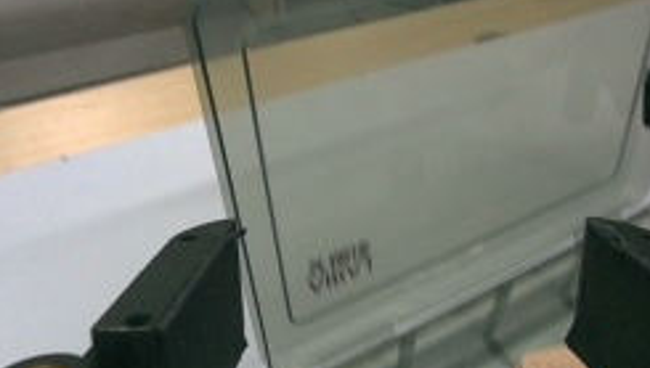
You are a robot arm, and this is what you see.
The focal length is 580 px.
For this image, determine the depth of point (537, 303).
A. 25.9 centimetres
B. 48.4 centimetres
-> A
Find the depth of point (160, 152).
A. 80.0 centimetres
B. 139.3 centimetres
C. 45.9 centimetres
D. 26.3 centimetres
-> C
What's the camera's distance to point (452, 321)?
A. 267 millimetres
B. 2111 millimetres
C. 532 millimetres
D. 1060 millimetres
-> A
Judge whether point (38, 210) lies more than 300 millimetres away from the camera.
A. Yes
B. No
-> A
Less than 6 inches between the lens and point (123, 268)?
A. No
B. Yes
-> A
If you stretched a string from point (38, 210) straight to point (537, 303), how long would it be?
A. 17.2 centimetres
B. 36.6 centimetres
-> B
